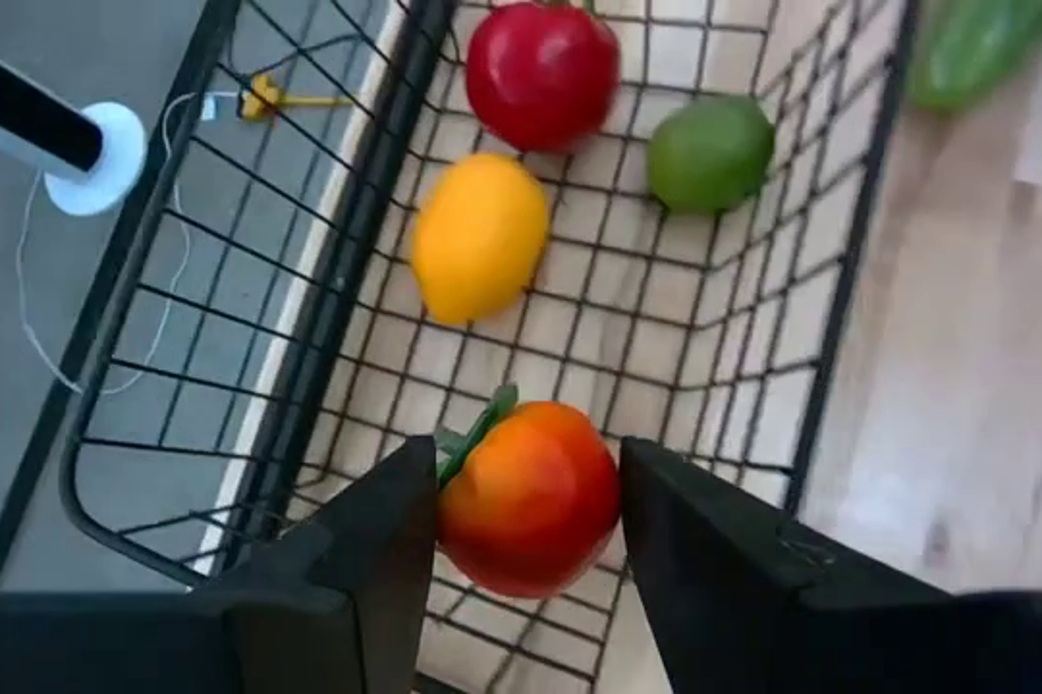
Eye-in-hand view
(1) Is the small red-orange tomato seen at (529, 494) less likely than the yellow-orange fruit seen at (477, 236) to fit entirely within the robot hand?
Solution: No.
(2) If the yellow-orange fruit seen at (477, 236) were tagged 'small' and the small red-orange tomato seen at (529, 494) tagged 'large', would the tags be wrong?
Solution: Yes.
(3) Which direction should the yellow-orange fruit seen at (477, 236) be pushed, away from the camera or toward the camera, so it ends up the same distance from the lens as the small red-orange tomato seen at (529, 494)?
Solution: Toward the camera.
